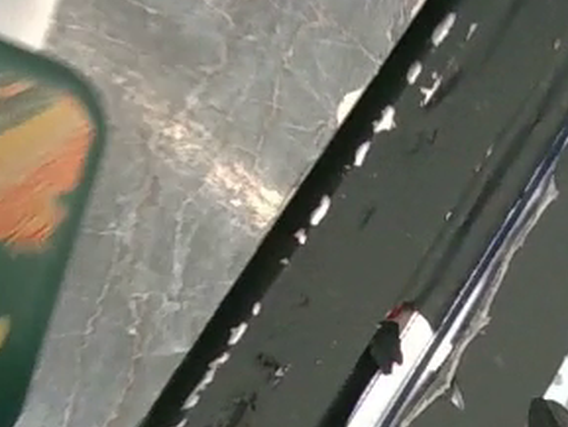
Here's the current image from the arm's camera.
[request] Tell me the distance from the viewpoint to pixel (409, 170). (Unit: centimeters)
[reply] 25 cm.
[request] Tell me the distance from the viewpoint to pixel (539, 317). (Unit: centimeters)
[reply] 28 cm.
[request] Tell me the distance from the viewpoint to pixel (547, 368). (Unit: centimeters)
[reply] 29 cm.
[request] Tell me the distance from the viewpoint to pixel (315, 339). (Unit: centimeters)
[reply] 25 cm.
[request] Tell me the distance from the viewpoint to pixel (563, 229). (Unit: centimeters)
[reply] 28 cm.
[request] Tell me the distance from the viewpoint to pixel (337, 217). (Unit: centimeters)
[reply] 24 cm.
